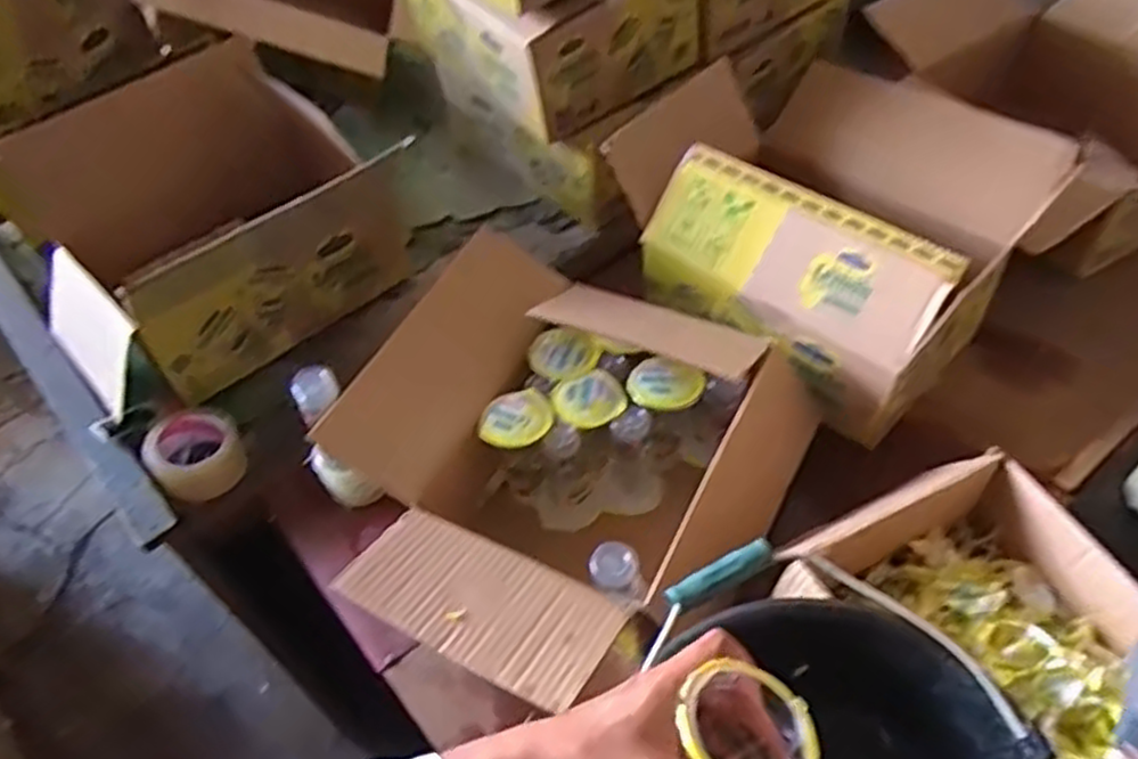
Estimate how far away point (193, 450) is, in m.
0.883
